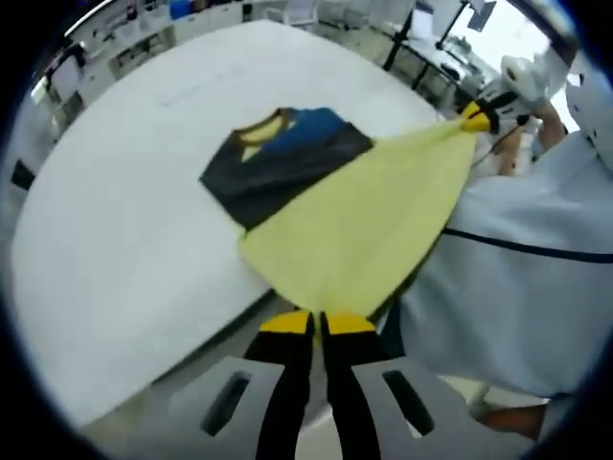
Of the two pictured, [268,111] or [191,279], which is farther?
[268,111]

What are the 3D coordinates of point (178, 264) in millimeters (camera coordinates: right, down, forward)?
(-225, 65, 277)

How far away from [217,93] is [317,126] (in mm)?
301

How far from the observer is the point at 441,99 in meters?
1.468

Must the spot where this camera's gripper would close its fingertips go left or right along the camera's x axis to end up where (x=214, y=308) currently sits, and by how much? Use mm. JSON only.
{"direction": "left", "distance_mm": 153}

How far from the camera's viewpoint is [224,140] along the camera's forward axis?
0.368 meters

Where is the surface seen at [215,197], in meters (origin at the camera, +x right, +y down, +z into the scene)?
(-0.172, -0.046, 0.322)

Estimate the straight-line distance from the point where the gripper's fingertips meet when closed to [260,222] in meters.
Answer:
0.219

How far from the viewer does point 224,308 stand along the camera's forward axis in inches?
10.62

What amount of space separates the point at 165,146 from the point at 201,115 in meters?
0.116

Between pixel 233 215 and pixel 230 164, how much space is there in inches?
4.16

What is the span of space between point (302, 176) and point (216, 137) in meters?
0.210

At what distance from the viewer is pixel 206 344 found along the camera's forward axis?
25.6 centimetres

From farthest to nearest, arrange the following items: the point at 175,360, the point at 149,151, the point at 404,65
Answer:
the point at 404,65 > the point at 149,151 > the point at 175,360

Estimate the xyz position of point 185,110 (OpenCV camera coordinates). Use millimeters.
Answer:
(-336, -295, 386)

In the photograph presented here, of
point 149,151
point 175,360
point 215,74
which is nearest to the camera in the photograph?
point 175,360

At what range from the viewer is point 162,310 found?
24.4 centimetres

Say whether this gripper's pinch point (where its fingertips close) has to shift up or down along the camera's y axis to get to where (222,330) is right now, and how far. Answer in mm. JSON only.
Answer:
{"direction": "down", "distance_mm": 117}

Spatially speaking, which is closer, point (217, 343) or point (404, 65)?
point (217, 343)

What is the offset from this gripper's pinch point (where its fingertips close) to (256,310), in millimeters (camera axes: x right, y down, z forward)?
(-90, 83, 166)

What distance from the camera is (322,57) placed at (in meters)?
0.559

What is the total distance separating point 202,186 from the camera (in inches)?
12.90

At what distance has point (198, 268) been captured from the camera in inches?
11.10

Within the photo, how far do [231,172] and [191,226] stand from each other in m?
0.123

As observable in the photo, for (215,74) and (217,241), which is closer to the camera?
(217,241)

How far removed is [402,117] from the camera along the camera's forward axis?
490 mm

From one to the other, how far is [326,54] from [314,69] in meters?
0.173
